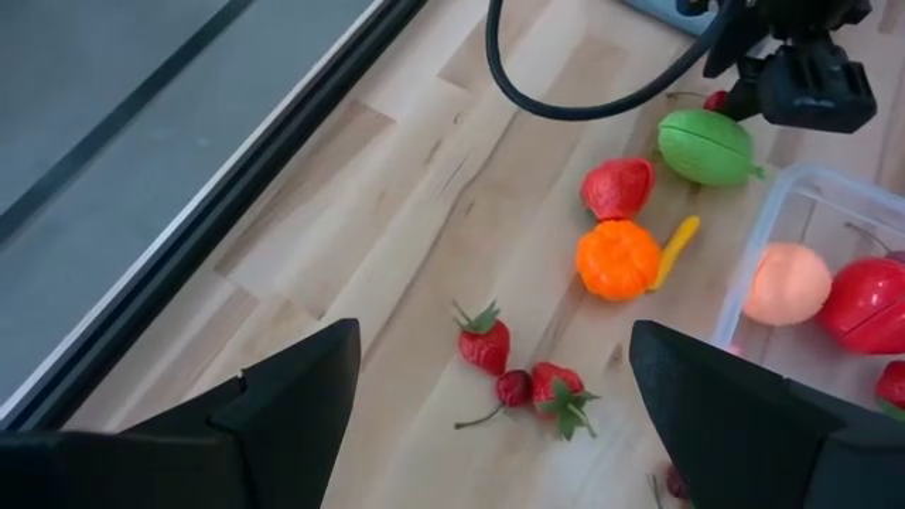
Q1. Could you work out the full three-part move from my fingertips to the cherry?
A1. right: 0.9 inches, then down: 4.4 inches, then forward: 5.3 inches

Q2. Compute the depth of the red strawberry in camera coordinates.
A2. ~11.8 inches

Q3. teleop check: sideways distance from claw to the red strawberry?
A3. right: 3.7 inches

